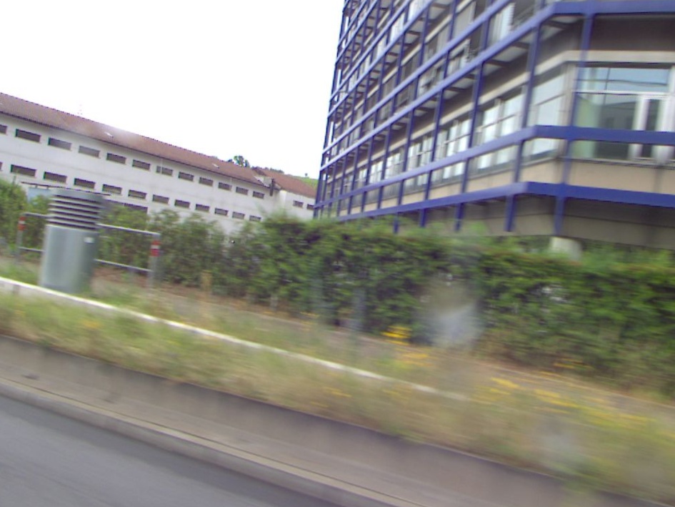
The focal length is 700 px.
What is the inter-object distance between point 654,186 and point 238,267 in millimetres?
9023

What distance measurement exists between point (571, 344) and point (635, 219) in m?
5.42

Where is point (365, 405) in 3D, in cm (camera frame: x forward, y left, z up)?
(563, -23, -118)

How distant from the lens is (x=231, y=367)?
678 centimetres

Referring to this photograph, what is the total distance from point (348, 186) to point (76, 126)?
45345mm

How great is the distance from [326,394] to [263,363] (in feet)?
5.25

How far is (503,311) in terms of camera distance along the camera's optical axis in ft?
38.5

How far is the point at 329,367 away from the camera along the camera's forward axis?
24.1 ft

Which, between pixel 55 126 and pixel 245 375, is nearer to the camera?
pixel 245 375

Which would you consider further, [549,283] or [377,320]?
[377,320]

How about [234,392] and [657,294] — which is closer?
[234,392]

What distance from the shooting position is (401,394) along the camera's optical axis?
20.2 ft

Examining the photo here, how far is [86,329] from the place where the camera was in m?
8.10

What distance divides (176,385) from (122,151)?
76336 millimetres

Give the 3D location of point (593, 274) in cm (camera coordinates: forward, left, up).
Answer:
(1065, -387, -30)

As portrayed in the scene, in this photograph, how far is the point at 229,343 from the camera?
816cm

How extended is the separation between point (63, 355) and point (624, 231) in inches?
484

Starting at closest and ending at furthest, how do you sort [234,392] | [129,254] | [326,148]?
[234,392] → [129,254] → [326,148]

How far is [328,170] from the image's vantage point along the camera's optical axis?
48.3m

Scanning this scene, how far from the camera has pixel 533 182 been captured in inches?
679

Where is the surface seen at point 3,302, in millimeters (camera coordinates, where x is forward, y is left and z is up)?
(9352, 4455, -624)

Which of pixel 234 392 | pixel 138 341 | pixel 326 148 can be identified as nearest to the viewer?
pixel 234 392

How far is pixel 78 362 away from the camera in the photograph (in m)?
7.07
